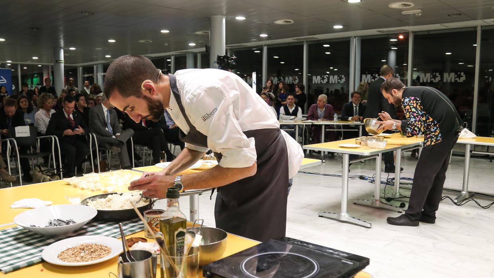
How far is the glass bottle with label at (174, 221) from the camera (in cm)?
89.3
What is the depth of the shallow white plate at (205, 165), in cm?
263.3
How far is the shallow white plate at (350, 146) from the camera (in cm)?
397.4
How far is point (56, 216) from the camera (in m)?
1.409
